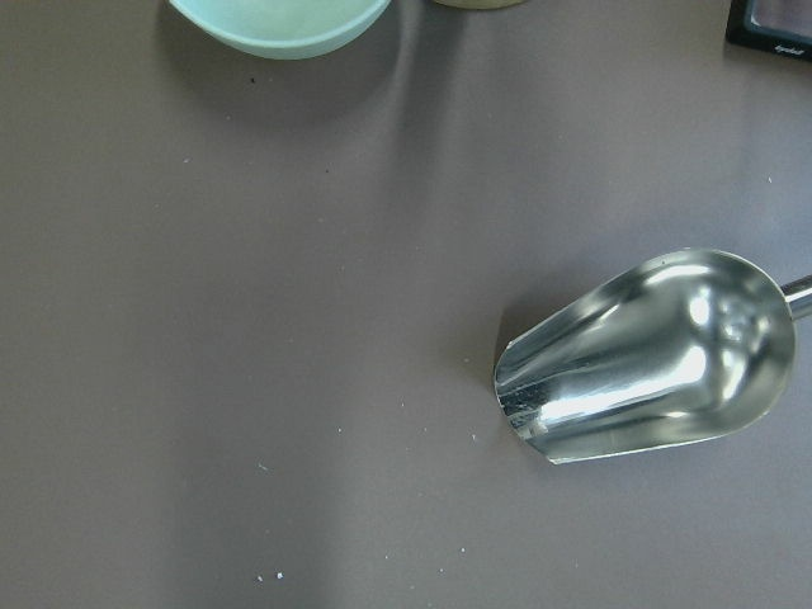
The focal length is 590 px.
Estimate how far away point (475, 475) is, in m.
0.326
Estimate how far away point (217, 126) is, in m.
0.325
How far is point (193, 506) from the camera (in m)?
0.320
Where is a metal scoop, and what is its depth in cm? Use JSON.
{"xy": [654, 357], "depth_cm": 30.6}
